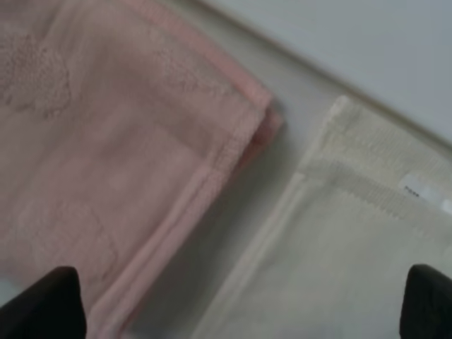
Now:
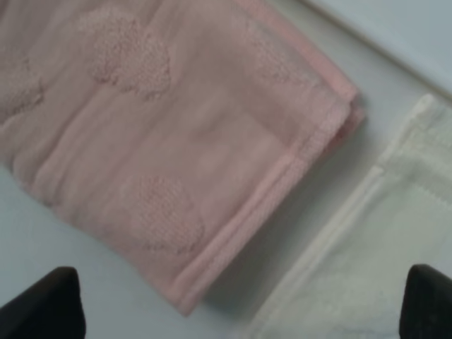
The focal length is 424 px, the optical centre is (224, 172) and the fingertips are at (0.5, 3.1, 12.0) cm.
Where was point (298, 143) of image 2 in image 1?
[213, 153]
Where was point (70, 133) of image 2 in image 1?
out of view
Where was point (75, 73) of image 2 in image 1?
out of view
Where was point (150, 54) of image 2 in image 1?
[46, 69]
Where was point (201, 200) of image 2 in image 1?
[112, 222]
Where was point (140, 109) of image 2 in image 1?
[39, 129]
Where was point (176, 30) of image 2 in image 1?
[75, 43]
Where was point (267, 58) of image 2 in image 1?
[172, 66]
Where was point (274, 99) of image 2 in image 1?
[183, 108]
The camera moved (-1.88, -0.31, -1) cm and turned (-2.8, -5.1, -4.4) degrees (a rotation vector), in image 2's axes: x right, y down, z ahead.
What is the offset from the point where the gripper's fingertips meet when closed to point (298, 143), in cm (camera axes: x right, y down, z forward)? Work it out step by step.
Same point in image 1: (213, 153)
Lens distortion: small
With the camera's turn undone = (213, 153) rotated by (2.8, 5.1, 4.4) degrees = (253, 133)
Disparity in x = 253 − 298 = -45 px
Pixels from centre = 253 − 224 = 29 px
Depth = (focal length × move right − pixels from centre × move ahead) / disparity = (424 × (-1.88) − 29 × (-1)) / (-45) = (-797.12 − (-29)) / (-45) = -768.12 / (-45) = 17.1 cm
Right of the camera = (x − centre x) × depth / focal length = (298 − 224) × 17.1 / 424 = 3.0 cm
Down from the camera = (y − centre y) × depth / focal length = (143 − 172) × 17.1 / 424 = -1.2 cm
Offset = (right, down, depth) − fingertips = (3.0, -1.2, 17.1) − (0.5, 3.1, 12.0) = (2.5, -4.3, 5.1) cm
Between the fingers? no
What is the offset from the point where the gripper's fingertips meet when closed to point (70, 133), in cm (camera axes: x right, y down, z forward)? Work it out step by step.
Same point in image 1: out of view, so can't triangulate
Depth by eye ≈ 18.2 cm
Right of the camera = (x − centre x) × depth / focal length = (70 − 224) × 18.2 / 424 = -6.6 cm
Down from the camera = (y − centre y) × depth / focal length = (133 − 172) × 18.2 / 424 = -1.7 cm
Offset = (right, down, depth) − fingertips = (-6.6, -1.7, 18.2) − (0.5, 3.1, 12.0) = (-7.1, -4.8, 6.2) cm
Between the fingers? no
